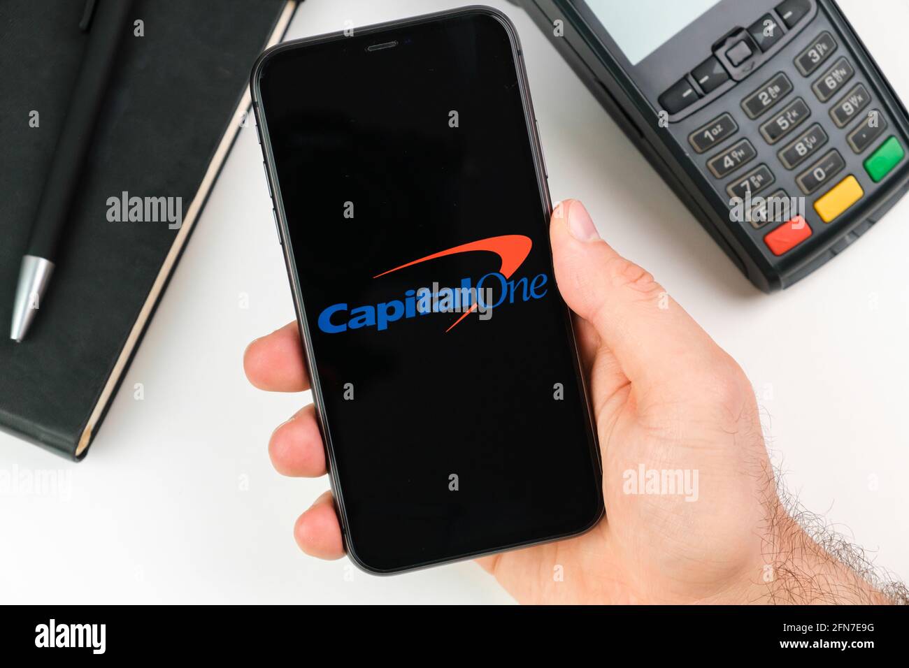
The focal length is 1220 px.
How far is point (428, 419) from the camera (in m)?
0.33
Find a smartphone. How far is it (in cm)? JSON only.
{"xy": [428, 289], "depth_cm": 32.9}
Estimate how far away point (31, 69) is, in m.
0.35
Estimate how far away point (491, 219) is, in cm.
32.9
